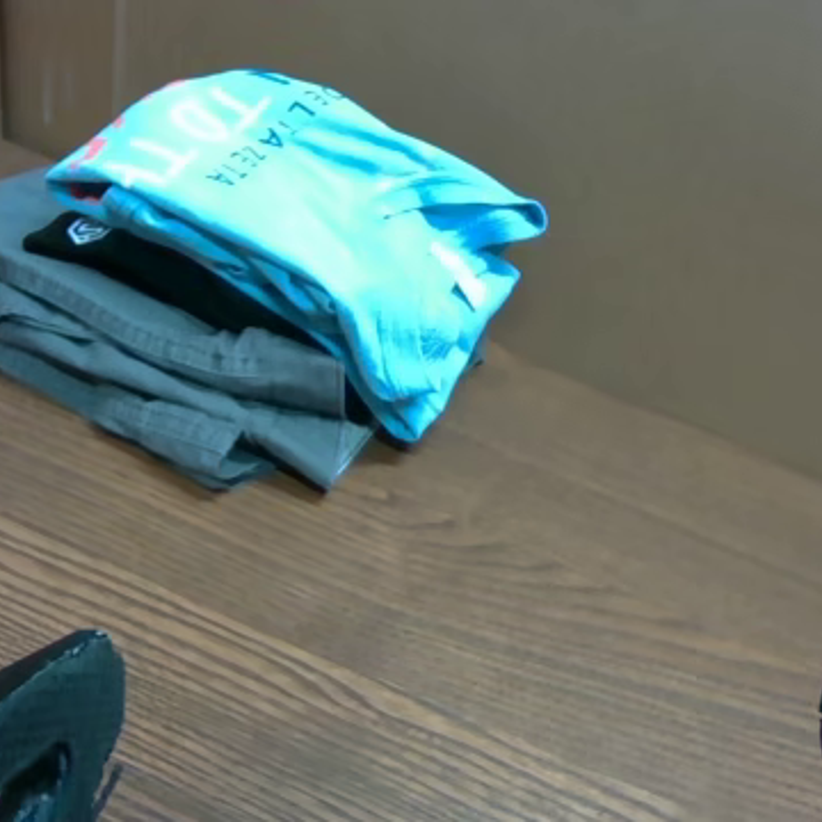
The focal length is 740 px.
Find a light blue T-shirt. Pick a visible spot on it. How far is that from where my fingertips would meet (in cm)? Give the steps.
Where the fingertips would meet: at (473, 675), depth ≈ 9.5 cm
Light blue T-shirt: at (245, 170), depth ≈ 39.1 cm
Forward = object depth − fingertip depth = 39.1 − 9.5 = 29.6 cm
Right of the fingertips ≈ -12.4 cm
Down from the fingertips ≈ -16.2 cm
Total distance = √(forward² + right² + down²) = √(29.6² + (-12.4)² + (-16.2)²) = 35.9 cm
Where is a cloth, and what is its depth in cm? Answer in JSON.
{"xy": [227, 400], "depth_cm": 36.4}
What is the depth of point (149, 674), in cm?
26.7
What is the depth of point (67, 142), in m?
0.632
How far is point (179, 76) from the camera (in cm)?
58.3
